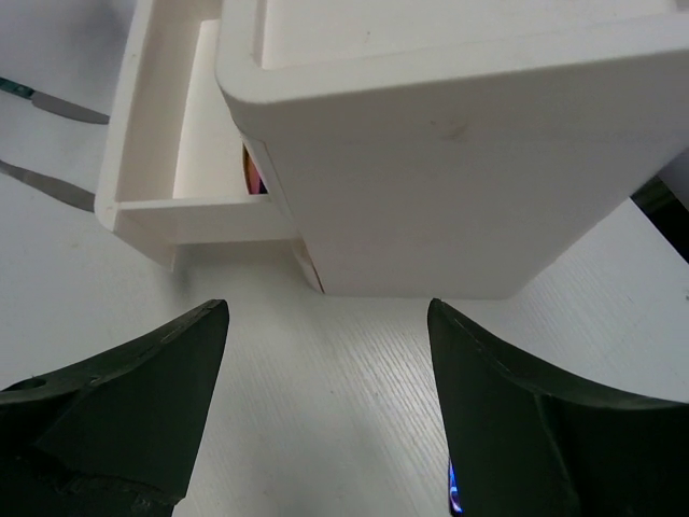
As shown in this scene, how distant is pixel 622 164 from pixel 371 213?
11.6 cm

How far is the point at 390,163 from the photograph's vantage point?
0.591 feet

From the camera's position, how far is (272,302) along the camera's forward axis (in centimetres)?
38.3

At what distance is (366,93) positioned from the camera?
0.465 ft

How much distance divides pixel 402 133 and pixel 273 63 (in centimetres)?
5.7

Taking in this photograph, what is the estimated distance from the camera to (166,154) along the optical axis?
1.062 ft

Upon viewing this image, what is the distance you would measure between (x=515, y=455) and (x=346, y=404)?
0.29 m

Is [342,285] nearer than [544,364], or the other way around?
[544,364]

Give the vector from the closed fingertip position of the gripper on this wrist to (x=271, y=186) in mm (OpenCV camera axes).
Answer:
(-29, -55, 56)

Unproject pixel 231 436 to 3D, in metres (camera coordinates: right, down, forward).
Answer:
(-0.093, 0.142, 0.347)

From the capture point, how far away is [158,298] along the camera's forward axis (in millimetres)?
391

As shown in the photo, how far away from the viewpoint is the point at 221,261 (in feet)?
1.31

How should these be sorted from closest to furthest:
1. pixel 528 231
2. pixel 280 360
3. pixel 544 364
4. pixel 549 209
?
pixel 544 364 → pixel 549 209 → pixel 528 231 → pixel 280 360

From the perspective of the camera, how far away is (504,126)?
157 millimetres

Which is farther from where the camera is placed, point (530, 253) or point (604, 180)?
point (530, 253)

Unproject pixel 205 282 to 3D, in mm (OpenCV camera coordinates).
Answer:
(-131, 17, 394)

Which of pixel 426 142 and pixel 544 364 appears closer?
pixel 544 364

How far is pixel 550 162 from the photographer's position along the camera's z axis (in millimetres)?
177

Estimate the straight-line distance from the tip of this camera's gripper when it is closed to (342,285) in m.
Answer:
0.20

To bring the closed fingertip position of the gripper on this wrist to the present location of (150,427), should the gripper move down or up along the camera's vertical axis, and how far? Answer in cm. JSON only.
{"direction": "down", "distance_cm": 1.9}

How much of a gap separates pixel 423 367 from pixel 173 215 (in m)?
0.23

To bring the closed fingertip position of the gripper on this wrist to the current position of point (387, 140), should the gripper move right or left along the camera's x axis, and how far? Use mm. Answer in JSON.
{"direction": "right", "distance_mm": 23}

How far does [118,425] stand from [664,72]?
17.8cm

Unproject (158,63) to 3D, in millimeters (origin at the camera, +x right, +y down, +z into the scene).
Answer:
(-143, -155, 320)

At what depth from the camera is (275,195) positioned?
8.47 inches

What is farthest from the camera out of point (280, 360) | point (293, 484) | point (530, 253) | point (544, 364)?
point (280, 360)

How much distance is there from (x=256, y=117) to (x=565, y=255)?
32.8 cm
